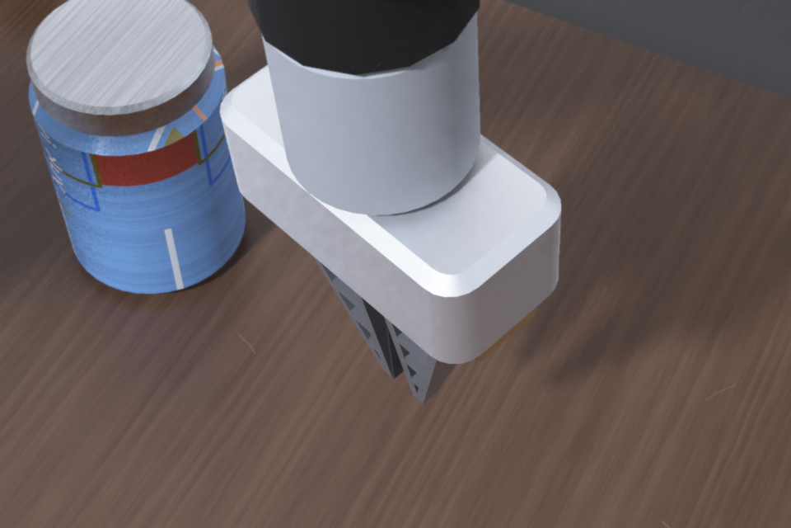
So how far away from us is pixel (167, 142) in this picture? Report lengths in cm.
51.3

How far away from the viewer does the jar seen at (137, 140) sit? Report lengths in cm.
51.1

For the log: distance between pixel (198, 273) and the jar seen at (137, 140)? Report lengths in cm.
8.2

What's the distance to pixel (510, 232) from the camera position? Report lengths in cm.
34.8

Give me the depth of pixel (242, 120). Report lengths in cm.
37.6

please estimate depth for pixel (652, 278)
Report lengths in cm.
58.7

